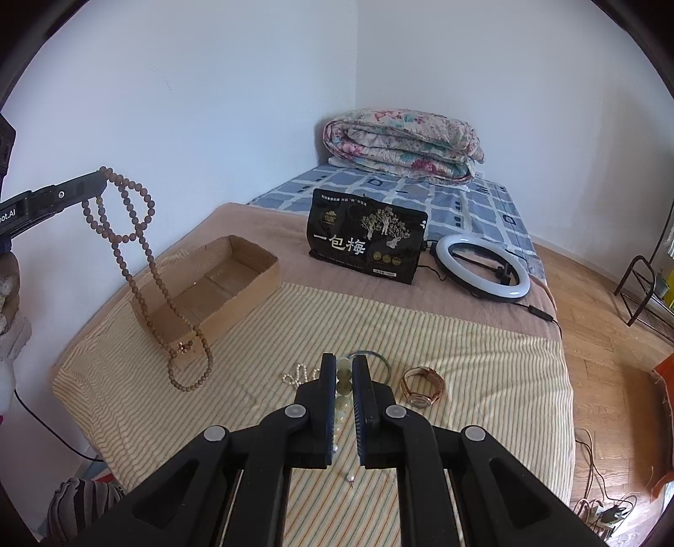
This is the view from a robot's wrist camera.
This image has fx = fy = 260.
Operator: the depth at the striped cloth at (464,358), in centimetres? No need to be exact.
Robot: 37 centimetres
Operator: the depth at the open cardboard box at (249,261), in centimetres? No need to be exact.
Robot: 52 centimetres
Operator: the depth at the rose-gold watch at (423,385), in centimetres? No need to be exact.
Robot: 34 centimetres
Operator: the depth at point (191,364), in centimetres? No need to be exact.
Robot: 35 centimetres
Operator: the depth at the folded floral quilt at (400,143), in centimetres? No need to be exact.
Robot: 100 centimetres
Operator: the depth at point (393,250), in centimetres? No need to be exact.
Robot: 48 centimetres
